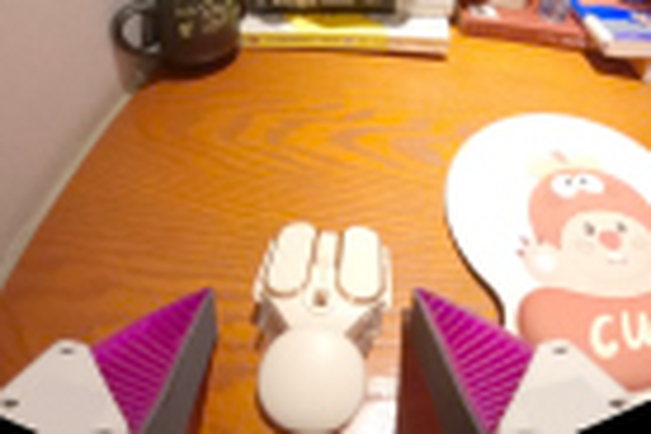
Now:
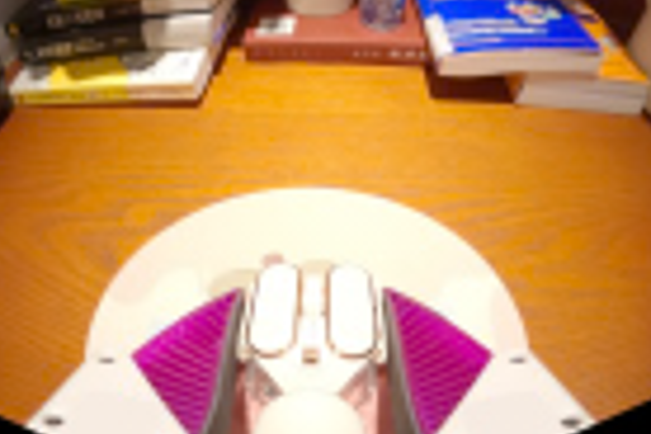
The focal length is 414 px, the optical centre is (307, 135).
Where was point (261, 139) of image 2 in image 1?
[504, 85]
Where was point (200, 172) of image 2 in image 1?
[473, 102]
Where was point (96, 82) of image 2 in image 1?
[351, 31]
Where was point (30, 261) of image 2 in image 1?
[345, 164]
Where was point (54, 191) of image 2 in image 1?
[341, 111]
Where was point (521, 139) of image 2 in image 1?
out of view
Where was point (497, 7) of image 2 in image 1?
[625, 14]
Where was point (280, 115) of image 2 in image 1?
[508, 72]
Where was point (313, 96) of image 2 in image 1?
[523, 62]
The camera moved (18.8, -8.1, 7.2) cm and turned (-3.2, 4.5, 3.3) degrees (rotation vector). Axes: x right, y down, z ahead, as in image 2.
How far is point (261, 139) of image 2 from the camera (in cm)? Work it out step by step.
Match in image 1: (504, 85)
Lens distortion: too large to triangulate
Estimated depth ≈ 29.7 cm
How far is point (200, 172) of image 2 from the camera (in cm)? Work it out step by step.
Match in image 1: (473, 102)
Lens distortion: too large to triangulate
Estimated depth ≈ 27.6 cm
